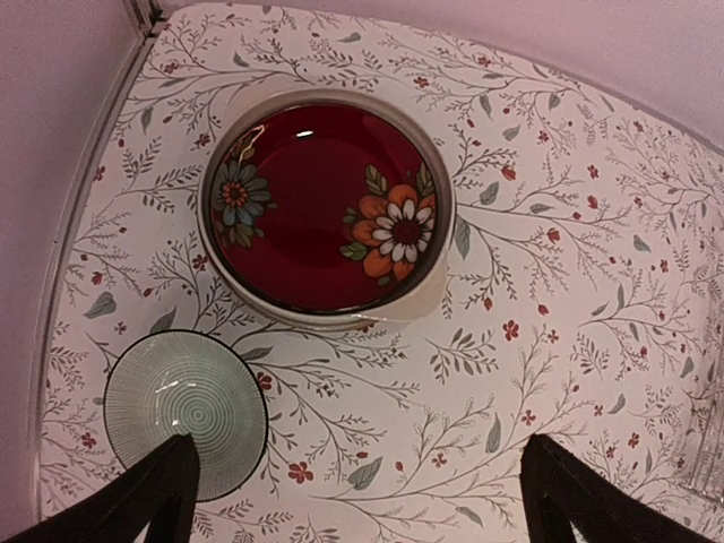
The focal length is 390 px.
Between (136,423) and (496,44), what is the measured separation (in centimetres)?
53.5

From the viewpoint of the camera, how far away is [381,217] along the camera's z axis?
0.27 m

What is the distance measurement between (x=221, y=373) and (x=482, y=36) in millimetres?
457

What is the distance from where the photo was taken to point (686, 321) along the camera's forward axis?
339 millimetres

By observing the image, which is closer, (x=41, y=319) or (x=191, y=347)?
(x=191, y=347)

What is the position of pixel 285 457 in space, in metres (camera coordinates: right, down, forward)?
(-0.055, 0.145, 0.264)

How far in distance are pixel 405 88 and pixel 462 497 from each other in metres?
0.38

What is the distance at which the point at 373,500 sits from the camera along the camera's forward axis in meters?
0.26

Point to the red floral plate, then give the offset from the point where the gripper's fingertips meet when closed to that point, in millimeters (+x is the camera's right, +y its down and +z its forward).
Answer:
[328, 209], offset (-21, -91, 174)

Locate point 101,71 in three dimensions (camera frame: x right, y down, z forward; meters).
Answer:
(-0.284, -0.215, 0.325)

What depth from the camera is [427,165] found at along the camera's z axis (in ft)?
0.90

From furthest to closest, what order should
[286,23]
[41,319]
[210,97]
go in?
1. [286,23]
2. [210,97]
3. [41,319]

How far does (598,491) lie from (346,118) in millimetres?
277

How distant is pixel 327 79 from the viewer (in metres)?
0.35

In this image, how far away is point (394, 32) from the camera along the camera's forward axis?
0.37 m

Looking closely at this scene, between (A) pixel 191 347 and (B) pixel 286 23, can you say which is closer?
(A) pixel 191 347

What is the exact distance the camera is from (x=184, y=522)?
0.261 ft

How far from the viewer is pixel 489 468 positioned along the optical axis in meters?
0.28
